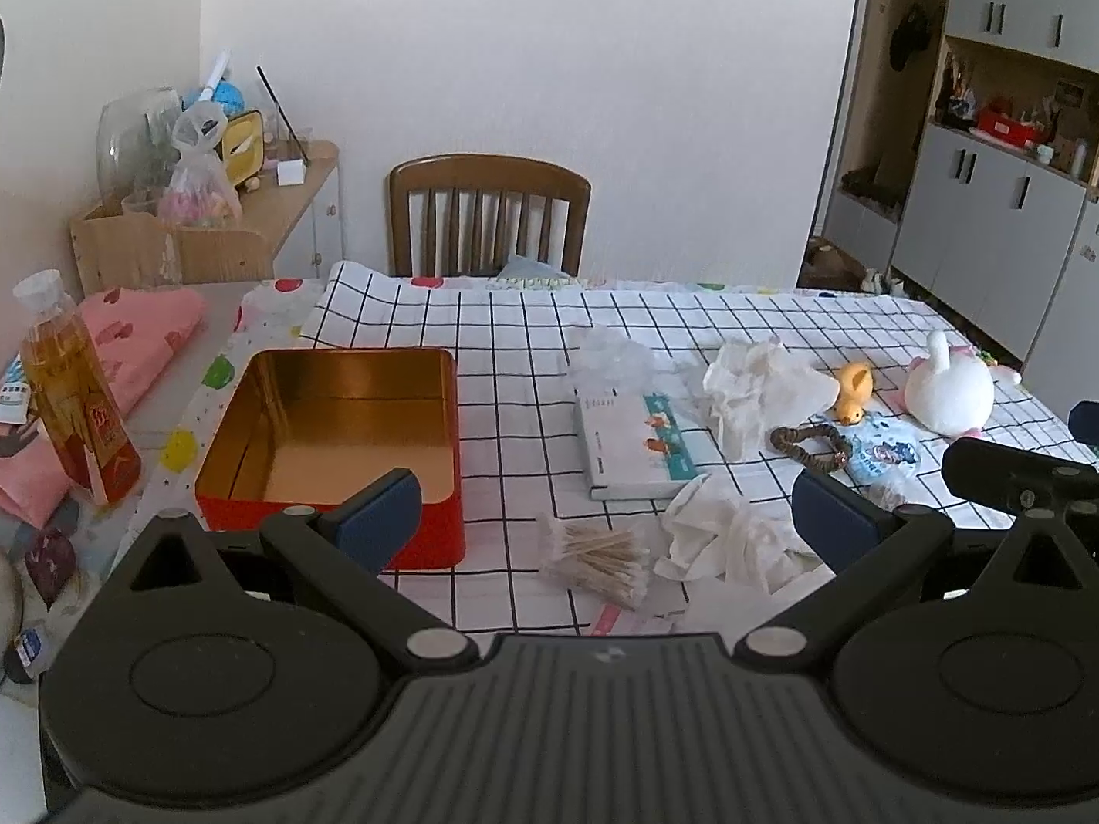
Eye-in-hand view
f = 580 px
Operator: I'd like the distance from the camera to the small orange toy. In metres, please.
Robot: Around 0.600 m
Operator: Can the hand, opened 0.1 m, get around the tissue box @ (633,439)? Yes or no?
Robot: Yes
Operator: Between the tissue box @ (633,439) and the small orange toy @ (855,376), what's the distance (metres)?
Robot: Around 0.284 m
